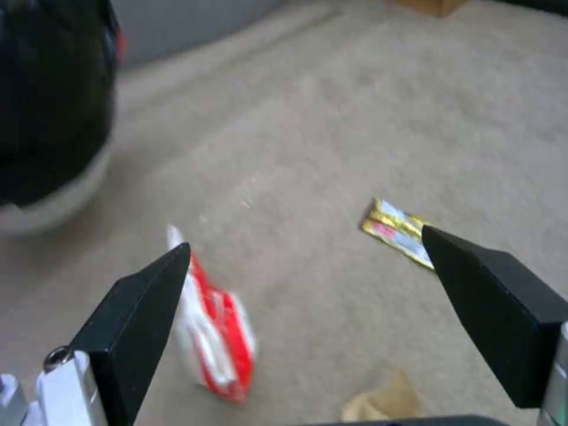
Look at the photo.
[request] Tell me the distance between the point at [242, 226] and the point at [473, 71].
A. 27.9 inches
B. 50.7 inches
[reply] A
[request] distance the carton at pixel [216, 331] and the point at [536, 402]
A. 9.6 inches
B. 6.5 inches
C. 14.1 inches
D. 20.7 inches
[reply] A
[request] i need the depth for the carton at pixel [216, 331]
A. 2.4 inches
B. 5.1 inches
C. 11.0 inches
D. 23.5 inches
[reply] C
[request] Give me the range from the camera to the point at [242, 226].
A. 1.9 inches
B. 4.0 inches
C. 8.3 inches
D. 17.1 inches
[reply] D
[request] Which has the larger distance to the camera, the point at [296, 380] or the point at [536, 402]?
A. the point at [296, 380]
B. the point at [536, 402]
[reply] A
